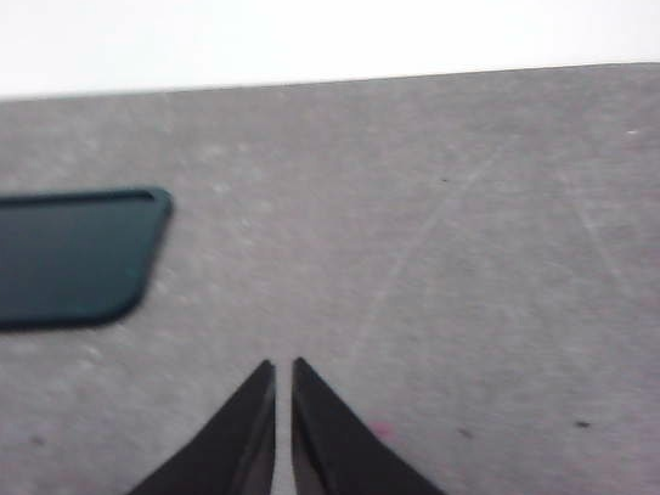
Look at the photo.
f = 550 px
The black tray at 16,259 left of the gripper?
Answer: Yep
Along the gripper's pointing direction, would the black tray at 16,259 lie beyond a 10 centimetres advance?
Answer: Yep
